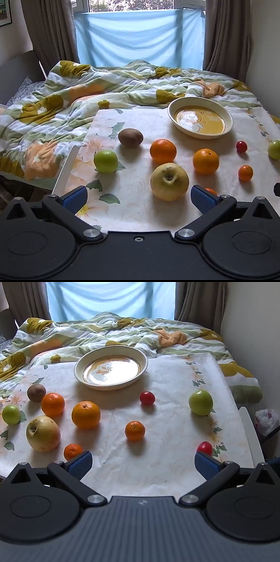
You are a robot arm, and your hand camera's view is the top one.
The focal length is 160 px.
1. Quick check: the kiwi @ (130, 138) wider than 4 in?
no
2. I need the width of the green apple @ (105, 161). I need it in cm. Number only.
5.1
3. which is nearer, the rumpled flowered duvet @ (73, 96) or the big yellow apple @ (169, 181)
big yellow apple
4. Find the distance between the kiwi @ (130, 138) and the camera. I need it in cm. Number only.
36.9
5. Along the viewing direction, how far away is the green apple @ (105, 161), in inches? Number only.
12.6
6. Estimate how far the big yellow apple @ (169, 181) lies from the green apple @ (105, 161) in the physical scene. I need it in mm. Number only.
134
